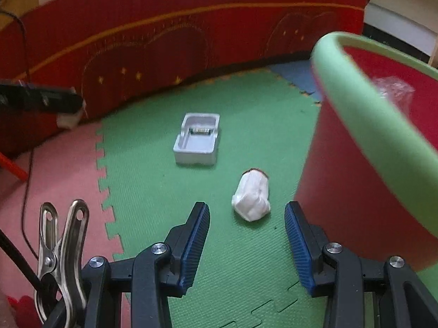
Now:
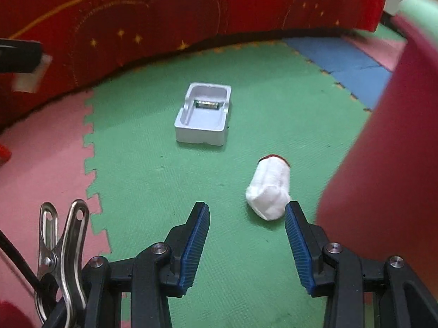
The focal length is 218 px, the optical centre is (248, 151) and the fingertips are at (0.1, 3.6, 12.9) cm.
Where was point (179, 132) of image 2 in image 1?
[178, 155]
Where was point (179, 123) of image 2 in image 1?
[177, 147]
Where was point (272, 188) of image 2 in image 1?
[252, 194]
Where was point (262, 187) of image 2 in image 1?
[244, 194]
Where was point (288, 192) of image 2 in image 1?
[267, 197]
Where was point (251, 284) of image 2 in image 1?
[239, 275]
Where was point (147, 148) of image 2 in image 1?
[151, 169]
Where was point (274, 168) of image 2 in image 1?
[254, 179]
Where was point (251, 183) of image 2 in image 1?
[236, 192]
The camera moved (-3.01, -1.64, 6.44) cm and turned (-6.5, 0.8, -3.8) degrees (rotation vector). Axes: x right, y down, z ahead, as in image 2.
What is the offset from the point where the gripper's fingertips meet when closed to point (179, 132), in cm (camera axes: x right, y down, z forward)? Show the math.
Same point in image 1: (178, 155)
Lens distortion: small
With the camera's turn undone = (178, 155) rotated by (6.5, -0.8, 3.8) degrees = (175, 125)
Shift in y = 125 - 132 = -7 px, too small to triangulate
Depth by eye: about 31.2 cm
Right of the camera: about -10.2 cm
Down from the camera: about -2.9 cm
From the fingertips = (right, down, depth) - fingertips = (-10.2, -2.9, 31.2) - (0.1, 3.6, 12.9) = (-10.3, -6.5, 18.3) cm
Would the fingertips close on that exact spot? no
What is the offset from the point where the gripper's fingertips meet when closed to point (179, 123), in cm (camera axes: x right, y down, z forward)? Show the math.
Same point in image 1: (177, 147)
Lens distortion: small
With the camera's turn undone = (177, 147) rotated by (6.5, -0.8, 3.8) degrees = (174, 117)
Shift in y = 117 - 123 = -6 px, too small to triangulate
Depth by eye: about 31.1 cm
Right of the camera: about -10.3 cm
Down from the camera: about -4.2 cm
From the fingertips = (right, down, depth) - fingertips = (-10.3, -4.2, 31.1) - (0.1, 3.6, 12.9) = (-10.4, -7.8, 18.2) cm
Would the fingertips close on that exact spot? no
